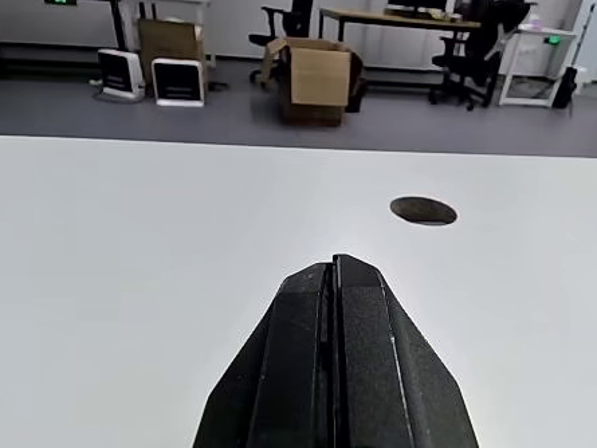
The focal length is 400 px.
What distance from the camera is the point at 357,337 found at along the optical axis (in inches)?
2.57

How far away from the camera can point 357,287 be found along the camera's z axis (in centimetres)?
7.6

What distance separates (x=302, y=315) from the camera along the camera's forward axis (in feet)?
0.234

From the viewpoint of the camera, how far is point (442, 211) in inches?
13.91

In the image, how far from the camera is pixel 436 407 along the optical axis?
0.188ft

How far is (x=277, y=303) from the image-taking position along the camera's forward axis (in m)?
0.074

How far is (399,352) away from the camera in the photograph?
0.064 m

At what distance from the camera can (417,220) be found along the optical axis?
1.104 feet
